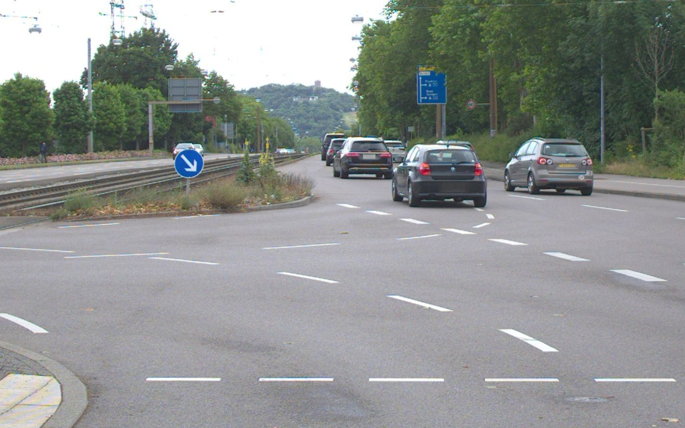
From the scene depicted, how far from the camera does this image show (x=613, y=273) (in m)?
19.4

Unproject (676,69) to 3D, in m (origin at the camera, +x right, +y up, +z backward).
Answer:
(12.75, 5.49, -63.15)

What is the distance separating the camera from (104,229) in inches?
1114

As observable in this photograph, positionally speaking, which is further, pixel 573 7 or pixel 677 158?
pixel 573 7

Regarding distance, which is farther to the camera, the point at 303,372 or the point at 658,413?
the point at 303,372

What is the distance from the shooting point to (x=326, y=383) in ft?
35.7

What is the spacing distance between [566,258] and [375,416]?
12.7m

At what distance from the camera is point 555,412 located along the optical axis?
976cm

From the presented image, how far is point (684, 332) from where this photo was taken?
1374 centimetres

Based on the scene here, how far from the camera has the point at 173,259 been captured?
847 inches

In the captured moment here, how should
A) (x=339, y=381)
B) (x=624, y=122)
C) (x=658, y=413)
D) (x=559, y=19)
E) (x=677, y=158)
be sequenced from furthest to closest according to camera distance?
(x=559, y=19), (x=624, y=122), (x=677, y=158), (x=339, y=381), (x=658, y=413)

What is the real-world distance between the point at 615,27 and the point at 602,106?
262 inches

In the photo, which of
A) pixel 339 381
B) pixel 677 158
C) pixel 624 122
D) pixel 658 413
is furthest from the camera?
pixel 624 122

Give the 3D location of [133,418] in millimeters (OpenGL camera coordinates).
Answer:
(-1192, -1156, -9500)

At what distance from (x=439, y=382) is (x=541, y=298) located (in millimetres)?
5814

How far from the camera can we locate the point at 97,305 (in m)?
15.6

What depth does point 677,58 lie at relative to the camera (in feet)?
207

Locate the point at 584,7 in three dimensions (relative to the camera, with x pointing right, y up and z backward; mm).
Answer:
(9728, 8271, -66536)

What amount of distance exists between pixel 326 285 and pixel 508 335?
15.4ft

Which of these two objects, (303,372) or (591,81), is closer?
(303,372)

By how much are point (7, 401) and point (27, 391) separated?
1.53 feet

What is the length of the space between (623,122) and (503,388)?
5728 cm

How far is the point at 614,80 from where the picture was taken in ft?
224
